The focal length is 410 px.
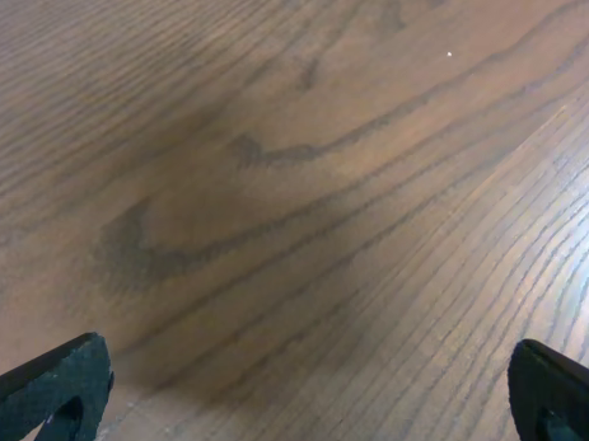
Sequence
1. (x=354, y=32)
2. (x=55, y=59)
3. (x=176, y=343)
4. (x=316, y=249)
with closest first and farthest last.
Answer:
(x=176, y=343) < (x=316, y=249) < (x=55, y=59) < (x=354, y=32)

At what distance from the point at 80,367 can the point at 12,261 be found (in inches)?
4.50

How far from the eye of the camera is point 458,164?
0.690 ft

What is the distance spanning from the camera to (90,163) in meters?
0.191

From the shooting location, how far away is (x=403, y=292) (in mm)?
183

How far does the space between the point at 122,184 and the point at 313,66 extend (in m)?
0.116

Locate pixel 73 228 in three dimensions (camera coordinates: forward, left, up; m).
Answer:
(0.179, 0.095, -0.003)

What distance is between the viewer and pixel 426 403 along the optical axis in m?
0.167

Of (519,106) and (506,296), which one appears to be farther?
(519,106)

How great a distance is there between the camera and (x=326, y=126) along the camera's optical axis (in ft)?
0.689

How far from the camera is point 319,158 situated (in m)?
0.203

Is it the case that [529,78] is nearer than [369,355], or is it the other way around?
[369,355]

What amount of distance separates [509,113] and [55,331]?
0.806 feet

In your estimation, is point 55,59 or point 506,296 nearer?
point 506,296

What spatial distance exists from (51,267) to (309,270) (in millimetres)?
108

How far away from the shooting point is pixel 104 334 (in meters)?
0.164

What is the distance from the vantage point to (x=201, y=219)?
0.186 metres

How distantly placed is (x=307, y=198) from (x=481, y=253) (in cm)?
8.7

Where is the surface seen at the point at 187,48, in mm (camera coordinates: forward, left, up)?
(220, 56, 91)

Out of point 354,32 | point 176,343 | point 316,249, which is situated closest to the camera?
point 176,343

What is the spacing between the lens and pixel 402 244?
191 millimetres

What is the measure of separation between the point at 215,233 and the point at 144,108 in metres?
0.075

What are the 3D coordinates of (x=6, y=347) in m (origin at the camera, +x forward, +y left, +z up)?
(0.160, 0.110, -0.049)
